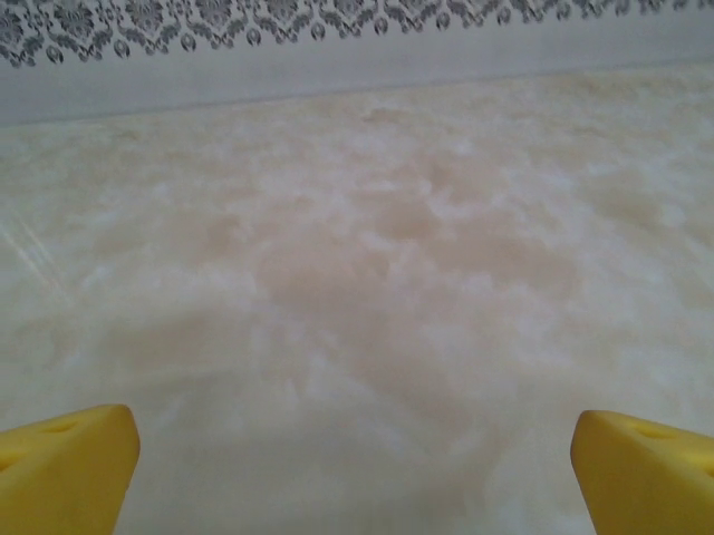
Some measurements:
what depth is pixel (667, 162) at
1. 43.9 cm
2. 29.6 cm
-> 2. 29.6 cm
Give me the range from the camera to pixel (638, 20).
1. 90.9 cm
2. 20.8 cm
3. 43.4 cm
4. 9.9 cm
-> 3. 43.4 cm
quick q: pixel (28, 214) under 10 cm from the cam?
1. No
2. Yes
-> 1. No
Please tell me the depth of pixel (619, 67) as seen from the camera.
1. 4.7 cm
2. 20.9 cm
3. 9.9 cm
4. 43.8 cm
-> 4. 43.8 cm
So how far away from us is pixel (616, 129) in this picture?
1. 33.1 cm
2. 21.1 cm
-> 1. 33.1 cm
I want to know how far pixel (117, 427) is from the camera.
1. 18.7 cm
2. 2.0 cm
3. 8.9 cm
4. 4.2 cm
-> 3. 8.9 cm
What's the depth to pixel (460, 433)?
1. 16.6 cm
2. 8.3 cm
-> 1. 16.6 cm
